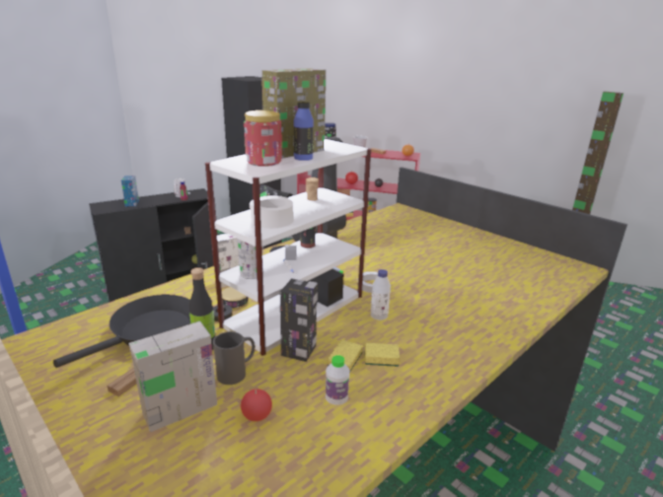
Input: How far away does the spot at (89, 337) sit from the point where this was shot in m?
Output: 1.28 m.
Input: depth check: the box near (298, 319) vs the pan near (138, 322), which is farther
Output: The pan.
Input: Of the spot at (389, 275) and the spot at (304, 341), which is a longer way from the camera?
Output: The spot at (389, 275).
